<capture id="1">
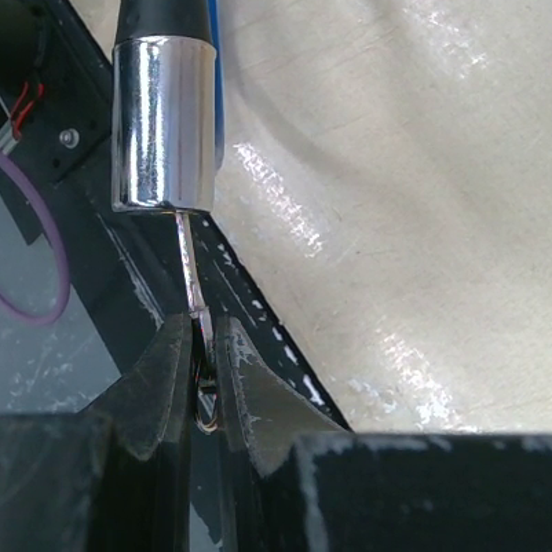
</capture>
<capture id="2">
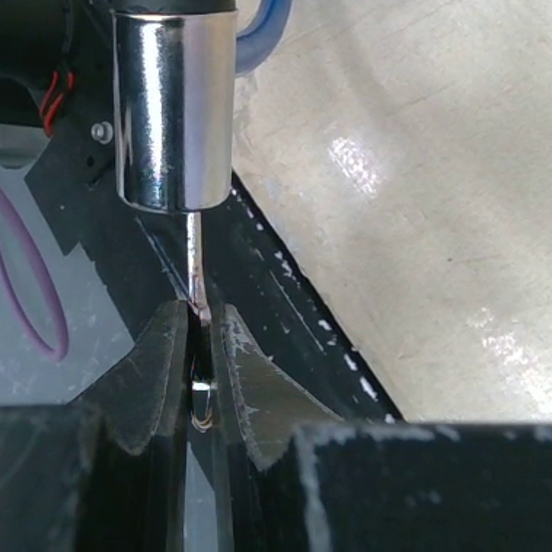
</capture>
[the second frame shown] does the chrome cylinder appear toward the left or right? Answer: Left
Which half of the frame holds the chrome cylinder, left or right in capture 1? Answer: Left
